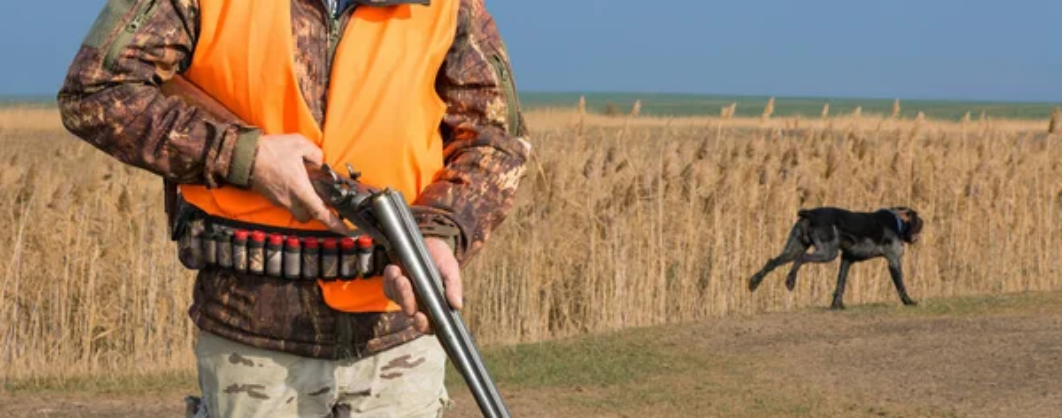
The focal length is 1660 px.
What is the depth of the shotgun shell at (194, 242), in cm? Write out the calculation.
Opposite edges: (193, 222), (195, 269)
Physical size ≈ 8.8 cm
Apparent size = √((195 − 193)² + (269 − 222)²) = 47 px
Depth = focal length × physical size ÷ apparent size = 1660 × 8.8 ÷ 47 = 310.8 cm
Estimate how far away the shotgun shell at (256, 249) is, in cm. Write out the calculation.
Opposite edges: (257, 230), (255, 273)
Physical size ≈ 7.7 cm
Apparent size = √((257 − 255)² + (273 − 230)²) = 43 px
Depth = focal length × physical size ÷ apparent size = 1660 × 7.7 ÷ 43 = 297.3 cm
